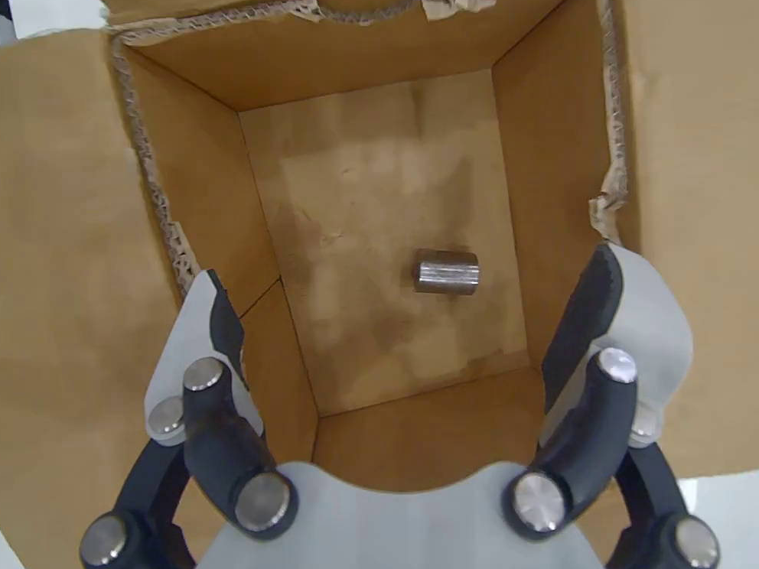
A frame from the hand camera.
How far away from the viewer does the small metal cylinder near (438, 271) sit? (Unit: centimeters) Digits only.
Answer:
32.1
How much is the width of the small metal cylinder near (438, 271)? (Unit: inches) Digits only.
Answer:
1.4
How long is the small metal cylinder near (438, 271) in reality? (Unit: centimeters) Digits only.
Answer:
5.7
